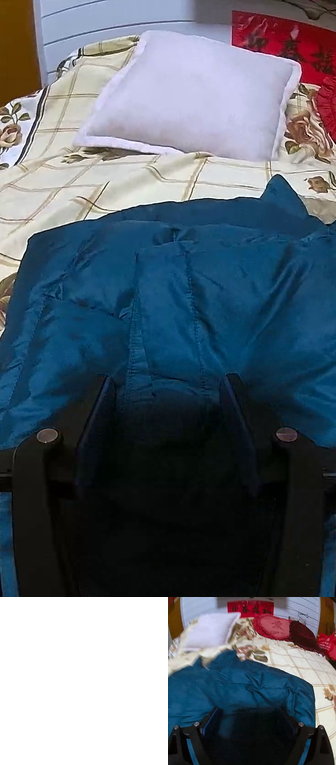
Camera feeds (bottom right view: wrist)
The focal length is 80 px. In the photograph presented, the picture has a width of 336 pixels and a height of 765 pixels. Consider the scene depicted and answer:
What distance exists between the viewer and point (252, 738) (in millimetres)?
78

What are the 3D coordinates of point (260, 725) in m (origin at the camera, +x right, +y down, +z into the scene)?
(0.012, 0.058, 0.092)

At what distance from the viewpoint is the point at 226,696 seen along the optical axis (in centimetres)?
11.3

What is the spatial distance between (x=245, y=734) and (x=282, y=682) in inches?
3.71

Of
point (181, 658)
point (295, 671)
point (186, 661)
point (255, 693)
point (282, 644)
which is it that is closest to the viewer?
point (255, 693)

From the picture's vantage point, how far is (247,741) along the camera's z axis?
74mm

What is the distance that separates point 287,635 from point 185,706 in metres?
0.859

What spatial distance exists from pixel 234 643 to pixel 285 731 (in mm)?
624

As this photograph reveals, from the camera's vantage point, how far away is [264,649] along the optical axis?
39.4 cm

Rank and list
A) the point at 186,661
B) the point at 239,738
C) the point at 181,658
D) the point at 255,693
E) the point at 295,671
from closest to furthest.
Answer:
the point at 239,738 < the point at 255,693 < the point at 295,671 < the point at 186,661 < the point at 181,658

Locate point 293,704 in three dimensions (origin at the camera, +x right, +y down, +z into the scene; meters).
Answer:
(0.063, 0.034, 0.104)

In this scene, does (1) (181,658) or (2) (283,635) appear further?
(2) (283,635)

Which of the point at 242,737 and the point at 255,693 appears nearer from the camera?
the point at 242,737

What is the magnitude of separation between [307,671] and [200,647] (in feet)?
2.184

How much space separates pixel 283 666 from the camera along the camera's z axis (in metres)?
0.294

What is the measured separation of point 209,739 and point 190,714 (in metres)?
0.060

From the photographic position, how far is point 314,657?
0.402 m

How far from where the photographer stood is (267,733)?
8.4 centimetres

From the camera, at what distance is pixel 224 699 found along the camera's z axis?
0.363 feet

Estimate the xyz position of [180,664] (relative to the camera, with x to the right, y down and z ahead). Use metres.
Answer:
(-0.399, -0.102, 0.312)

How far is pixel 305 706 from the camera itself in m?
0.099

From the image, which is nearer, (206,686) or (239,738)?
(239,738)

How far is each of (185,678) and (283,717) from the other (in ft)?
0.613
